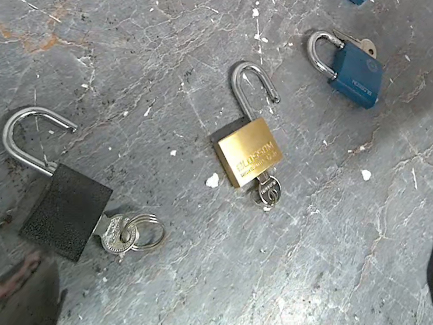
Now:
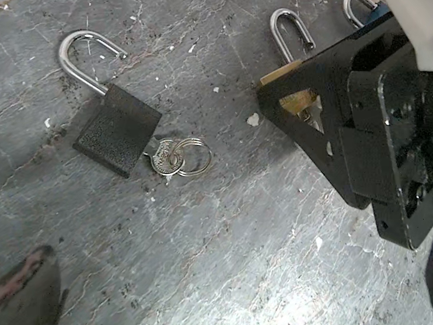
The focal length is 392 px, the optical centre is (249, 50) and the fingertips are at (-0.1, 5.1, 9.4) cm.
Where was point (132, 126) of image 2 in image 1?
[81, 206]
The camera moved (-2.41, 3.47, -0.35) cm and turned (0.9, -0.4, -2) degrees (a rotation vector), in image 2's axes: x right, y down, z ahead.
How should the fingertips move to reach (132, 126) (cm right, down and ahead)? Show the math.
Match in image 1: (81, 206)
Lens distortion: small
Corrected for the turn = (81, 206) rotated by (-0.9, 0.4, 2) degrees = (78, 207)
Shift in y = 207 - 126 = 81 px
Pixels from centre = 207 - 50 = 157 px
Depth = (focal length · move down - pixels from centre · move ahead) / shift = (392 · 3.47 - 157 · (-0.35)) / 81 = (1360.24 - (-54.95)) / 81 = 1415.19 / 81 = 17.5 cm
Right of the camera ≈ -5.2 cm
Down from the camera ≈ 3.2 cm
Offset = (right, down, depth) - fingertips = (-5.2, 3.2, 17.5) - (-0.1, 5.1, 9.4) = (-5.1, -1.9, 8.1) cm
Between the fingers? no
